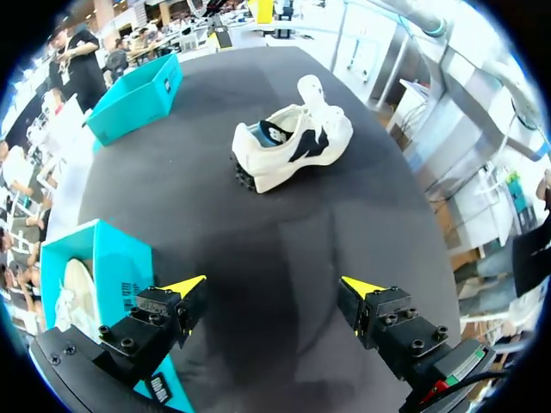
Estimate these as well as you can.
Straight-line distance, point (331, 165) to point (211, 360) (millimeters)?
Estimated: 442 millimeters.
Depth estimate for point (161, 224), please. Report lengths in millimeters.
It's roughly 308 millimeters from the lens.
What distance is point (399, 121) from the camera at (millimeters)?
969 millimeters from the camera.
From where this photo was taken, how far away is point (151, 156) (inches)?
14.9 inches, roughly.
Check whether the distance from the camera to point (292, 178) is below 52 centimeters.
Yes
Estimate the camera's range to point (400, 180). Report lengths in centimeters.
About 36.4 centimeters.
